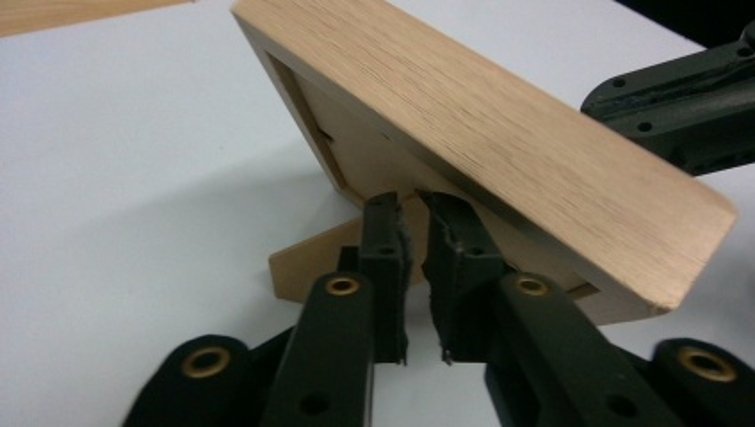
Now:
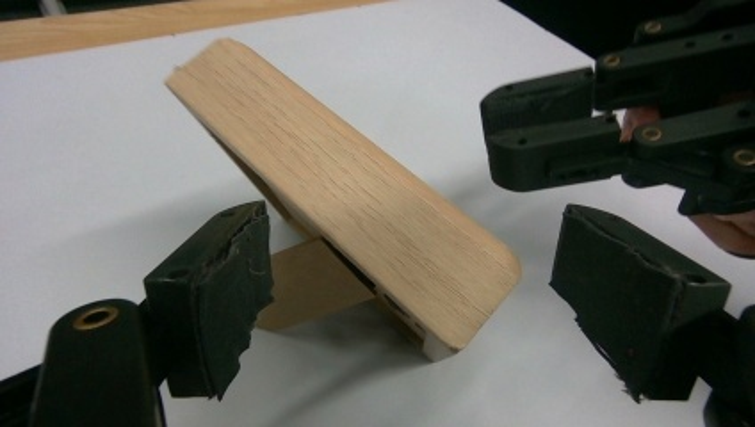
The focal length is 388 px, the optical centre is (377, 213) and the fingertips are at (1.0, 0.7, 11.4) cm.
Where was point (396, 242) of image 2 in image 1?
[561, 179]
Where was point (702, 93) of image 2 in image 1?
out of view
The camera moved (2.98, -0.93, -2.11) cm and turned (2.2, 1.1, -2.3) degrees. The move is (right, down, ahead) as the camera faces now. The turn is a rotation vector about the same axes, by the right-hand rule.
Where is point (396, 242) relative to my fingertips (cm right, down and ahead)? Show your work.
Same point in image 1: (561, 179)
Lens distortion: small
Corrected for the turn = (561, 179) rotated by (-2.2, -1.1, 2.3) degrees = (552, 201)
Disparity in x = 552 - 396 = 156 px
Pixels from centre = 552 - 377 = 175 px
Depth = (focal length * move right - pixels from centre * move ahead) / disparity = (388 * 2.98 - 175 * (-2.11)) / 156 = (1156.24 - (-369.25)) / 156 = 1525.49 / 156 = 9.8 cm
Right of the camera = (x - centre x) * depth / focal length = (396 - 377) * 9.8 / 388 = 0.5 cm
Down from the camera = (y - centre y) * depth / focal length = (242 - 213) * 9.8 / 388 = 0.7 cm
From the fingertips = (right, down, depth) - fingertips = (0.5, 0.7, 9.8) - (1.0, 0.7, 11.4) = (-0.5, 0.0, -1.6) cm
Would the fingertips close on that exact spot? yes
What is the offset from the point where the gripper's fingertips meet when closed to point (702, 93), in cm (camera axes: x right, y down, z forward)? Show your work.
Same point in image 1: out of view, so can't triangulate
Estimated depth ≈ 13.5 cm
Right of the camera = (x - centre x) * depth / focal length = (702 - 377) * 13.5 / 388 = 11.3 cm
Down from the camera = (y - centre y) * depth / focal length = (93 - 213) * 13.5 / 388 = -4.2 cm
From the fingertips = (right, down, depth) - fingertips = (11.3, -4.2, 13.5) - (1.0, 0.7, 11.4) = (10.3, -4.9, 2.1) cm
Would the fingertips close on that exact spot? no
